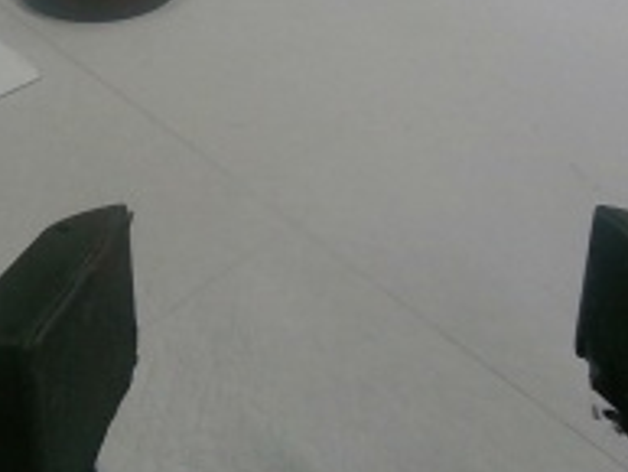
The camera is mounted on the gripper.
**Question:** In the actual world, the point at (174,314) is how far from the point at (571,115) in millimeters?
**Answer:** 159 millimeters

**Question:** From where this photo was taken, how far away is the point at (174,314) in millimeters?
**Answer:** 182 millimeters

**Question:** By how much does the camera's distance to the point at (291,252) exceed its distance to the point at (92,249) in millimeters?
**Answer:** 117 millimeters

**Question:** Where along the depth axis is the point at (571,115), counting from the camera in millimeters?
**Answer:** 253 millimeters

